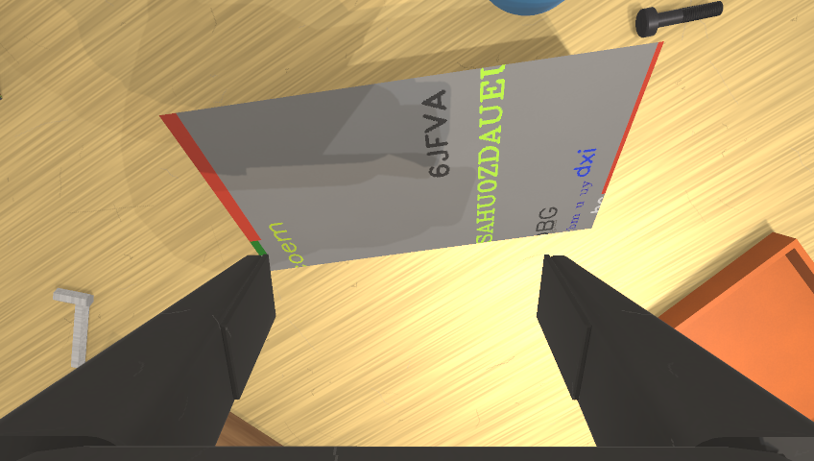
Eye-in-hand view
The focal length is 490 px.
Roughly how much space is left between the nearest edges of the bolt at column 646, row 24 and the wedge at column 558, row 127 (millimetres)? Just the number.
26
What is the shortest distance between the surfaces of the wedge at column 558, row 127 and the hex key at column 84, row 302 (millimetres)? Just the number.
87
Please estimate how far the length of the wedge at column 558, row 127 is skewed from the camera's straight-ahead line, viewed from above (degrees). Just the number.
79
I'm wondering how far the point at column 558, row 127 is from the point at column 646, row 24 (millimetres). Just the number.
73
